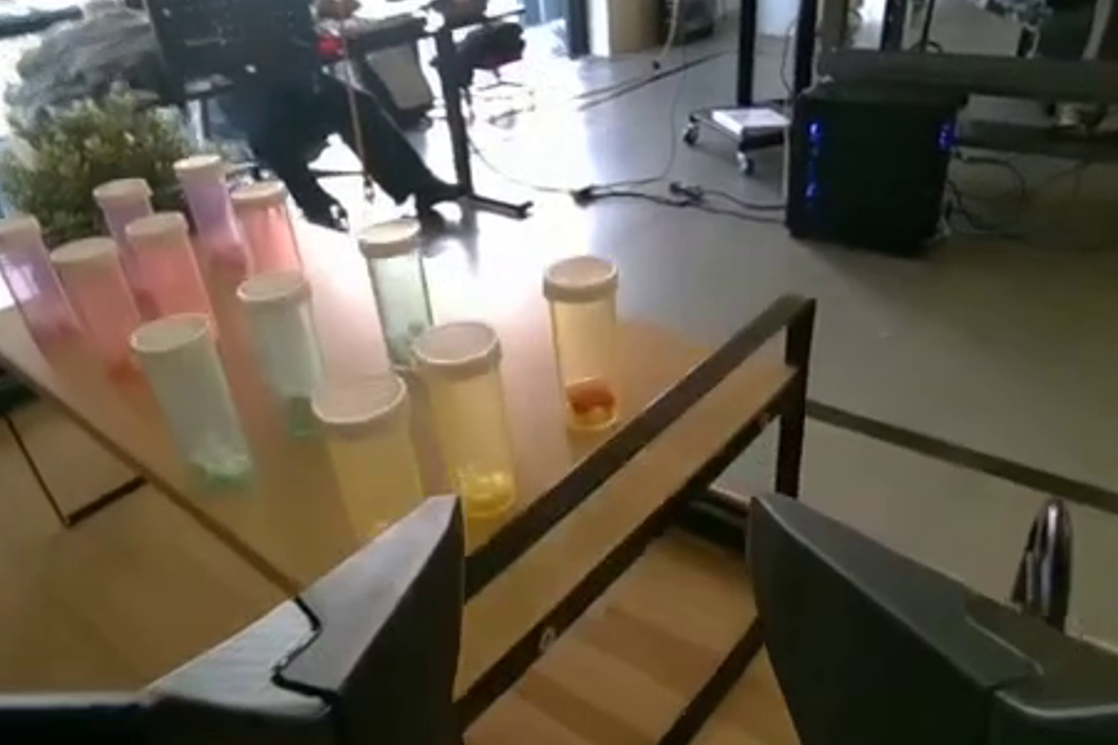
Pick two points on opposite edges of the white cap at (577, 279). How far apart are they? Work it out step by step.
Actual span ≈ 2.5 cm
Edge pixels: (545, 279), (617, 279)
Span in pixels = 617 - 545 = 72 px
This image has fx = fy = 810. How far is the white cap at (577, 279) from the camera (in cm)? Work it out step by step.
Depth = focal length × actual span / span in pixels = 810 × 2.5 / 72 = 28.1 cm
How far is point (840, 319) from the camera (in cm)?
232.1
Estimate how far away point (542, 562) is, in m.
0.250
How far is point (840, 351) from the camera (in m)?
2.178
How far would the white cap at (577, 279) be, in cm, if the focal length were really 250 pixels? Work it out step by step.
Depth = focal length × actual span / span in pixels = 250 × 2.5 / 72 = 8.7 cm
